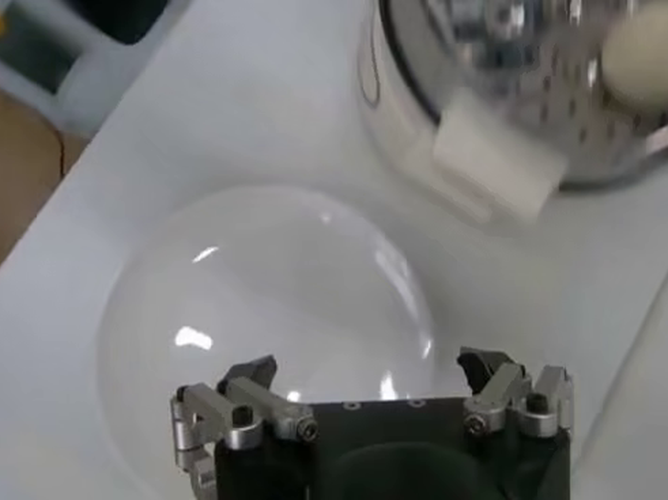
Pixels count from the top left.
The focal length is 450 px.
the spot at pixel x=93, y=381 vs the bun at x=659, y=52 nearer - the bun at x=659, y=52
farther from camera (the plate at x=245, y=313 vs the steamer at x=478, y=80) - the plate
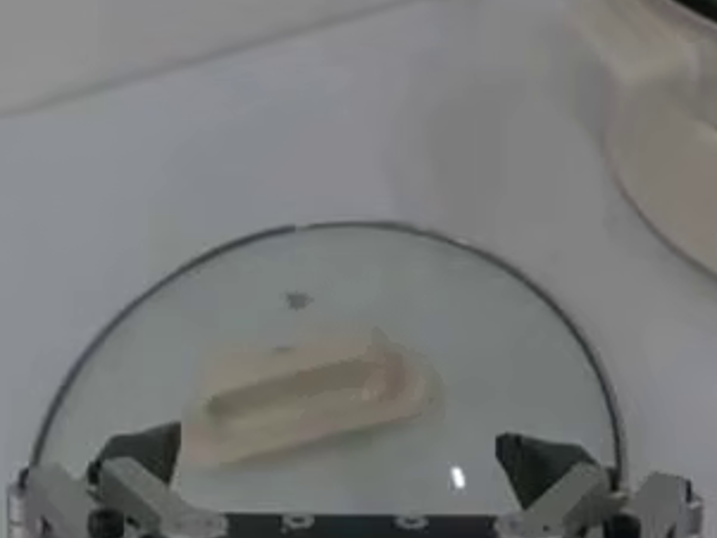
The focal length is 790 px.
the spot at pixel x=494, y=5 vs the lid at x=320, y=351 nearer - the lid at x=320, y=351
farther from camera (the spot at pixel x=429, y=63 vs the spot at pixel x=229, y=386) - the spot at pixel x=429, y=63
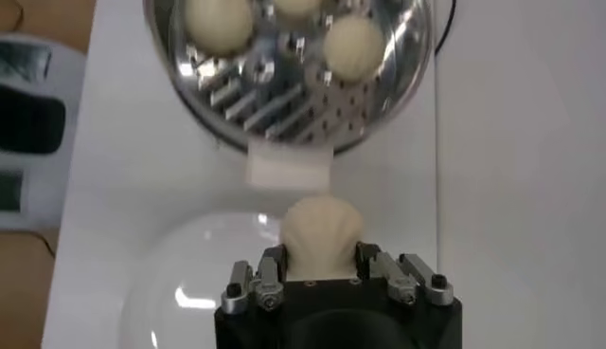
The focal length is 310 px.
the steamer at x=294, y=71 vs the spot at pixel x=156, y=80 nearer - the steamer at x=294, y=71
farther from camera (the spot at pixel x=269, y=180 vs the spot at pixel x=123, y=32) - the spot at pixel x=123, y=32
